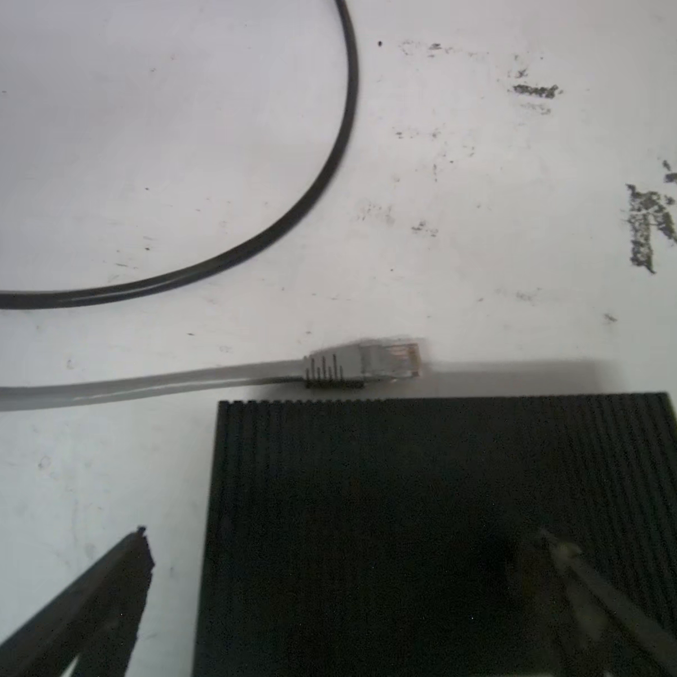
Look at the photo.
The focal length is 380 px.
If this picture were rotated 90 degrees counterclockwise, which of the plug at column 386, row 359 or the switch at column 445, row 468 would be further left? the plug
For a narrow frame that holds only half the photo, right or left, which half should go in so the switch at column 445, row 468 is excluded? left
